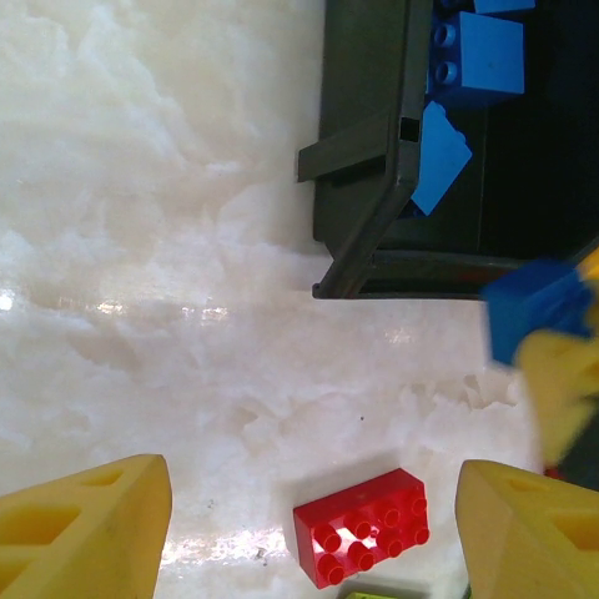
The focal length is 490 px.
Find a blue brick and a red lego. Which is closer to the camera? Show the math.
Blue brick: at (540, 296), depth ≈ 15.8 cm
Red lego: at (363, 524), depth ≈ 22.7 cm
Depths: 15.8 < 22.7
Answer: blue brick
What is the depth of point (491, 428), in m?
0.285
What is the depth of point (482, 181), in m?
0.263
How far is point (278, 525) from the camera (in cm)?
23.0
